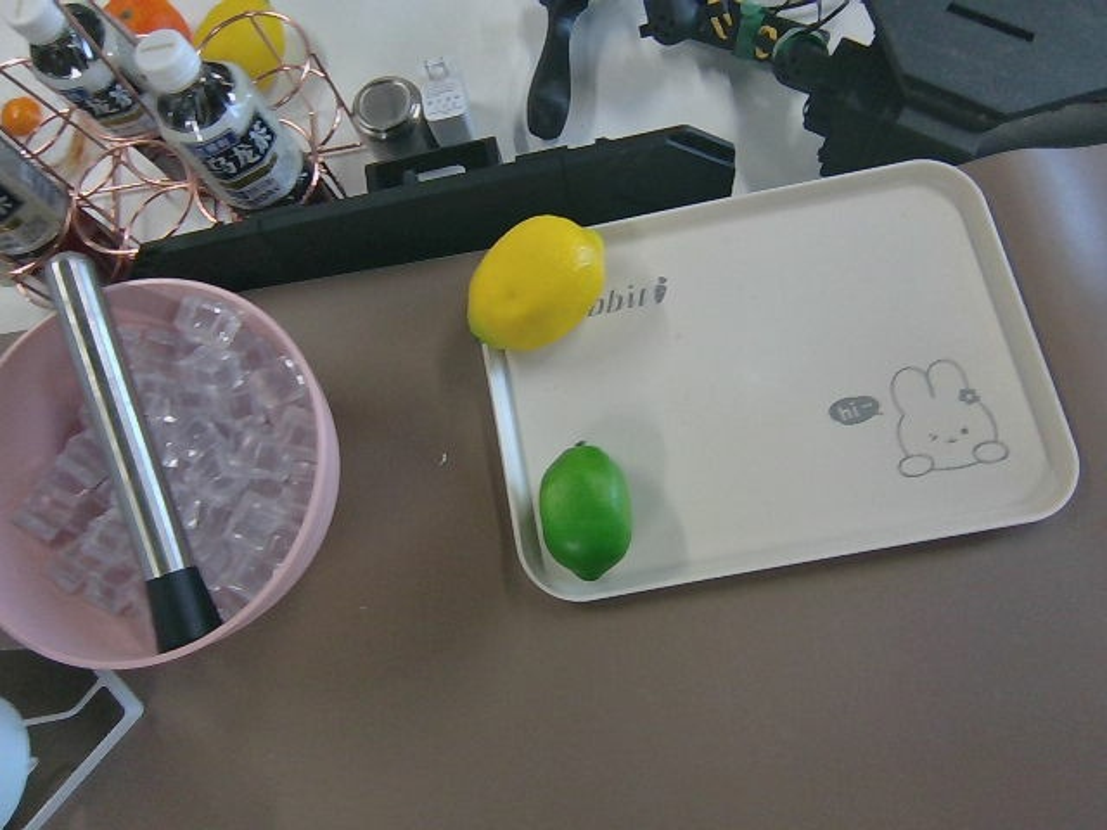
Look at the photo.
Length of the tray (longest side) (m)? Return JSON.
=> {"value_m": 0.307}
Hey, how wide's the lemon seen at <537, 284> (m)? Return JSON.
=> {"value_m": 0.065}
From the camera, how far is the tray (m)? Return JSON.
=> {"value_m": 0.468}
